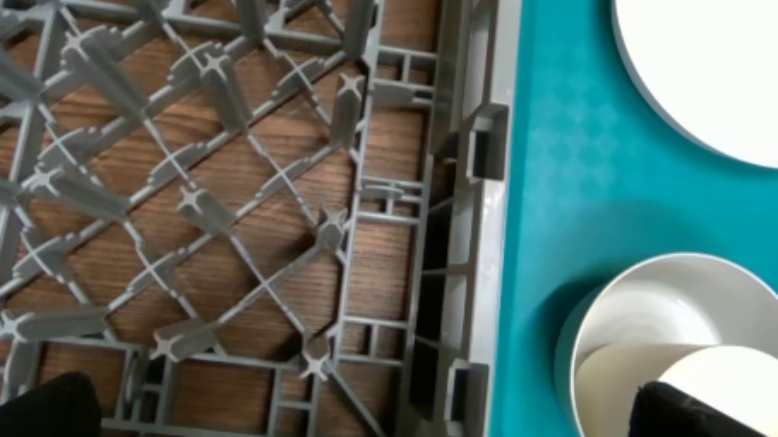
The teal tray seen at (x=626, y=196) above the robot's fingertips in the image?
Yes.

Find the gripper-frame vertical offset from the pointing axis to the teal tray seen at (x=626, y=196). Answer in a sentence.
The up/down move of the end effector in its own frame that lines it up with the teal tray seen at (x=626, y=196) is 6.0 cm down.

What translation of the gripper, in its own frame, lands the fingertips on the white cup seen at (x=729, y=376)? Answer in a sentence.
In the tool frame, the offset from the fingertips to the white cup seen at (x=729, y=376) is 13.9 cm to the right, 7.8 cm down and 9.0 cm forward.

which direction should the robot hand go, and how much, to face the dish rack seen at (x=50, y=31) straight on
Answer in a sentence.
Move 16.0 cm to the left and 2.9 cm up to align with the dish rack seen at (x=50, y=31).

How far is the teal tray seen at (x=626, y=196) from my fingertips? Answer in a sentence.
It's 26.6 cm.

